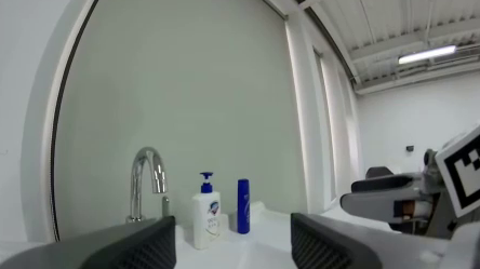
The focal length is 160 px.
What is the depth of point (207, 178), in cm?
42.4
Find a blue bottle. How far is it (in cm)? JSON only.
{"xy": [241, 205], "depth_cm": 49.6}
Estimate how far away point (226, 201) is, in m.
0.713
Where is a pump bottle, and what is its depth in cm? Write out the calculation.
Position in the image: (204, 215)
Opposite edges: (192, 210), (220, 210)
Apparent size = 220 − 192 = 28 px
Actual size ≈ 7.0 cm
Depth = focal length × actual size / apparent size = 160 × 7.0 / 28 = 40.0 cm
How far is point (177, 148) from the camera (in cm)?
59.8
